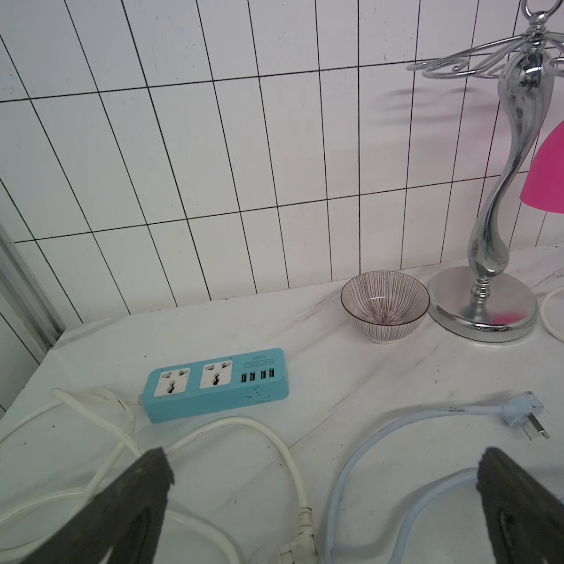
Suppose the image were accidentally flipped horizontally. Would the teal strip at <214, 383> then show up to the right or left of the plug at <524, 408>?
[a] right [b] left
[a] right
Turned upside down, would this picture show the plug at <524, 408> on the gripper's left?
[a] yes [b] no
[a] yes
